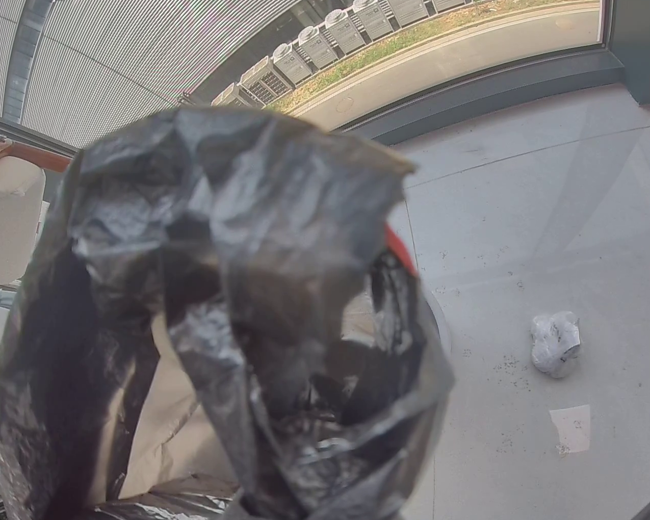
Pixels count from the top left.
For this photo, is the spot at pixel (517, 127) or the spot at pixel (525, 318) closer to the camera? spot at pixel (525, 318)
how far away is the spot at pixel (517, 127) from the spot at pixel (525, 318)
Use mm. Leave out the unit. 424
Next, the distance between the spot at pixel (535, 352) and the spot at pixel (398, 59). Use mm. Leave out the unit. 662
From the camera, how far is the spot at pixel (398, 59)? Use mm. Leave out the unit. 521
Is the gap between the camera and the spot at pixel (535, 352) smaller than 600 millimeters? yes
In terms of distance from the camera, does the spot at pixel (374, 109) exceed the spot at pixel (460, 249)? yes
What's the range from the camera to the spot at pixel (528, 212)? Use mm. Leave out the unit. 454
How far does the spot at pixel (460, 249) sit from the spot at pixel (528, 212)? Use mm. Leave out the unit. 162
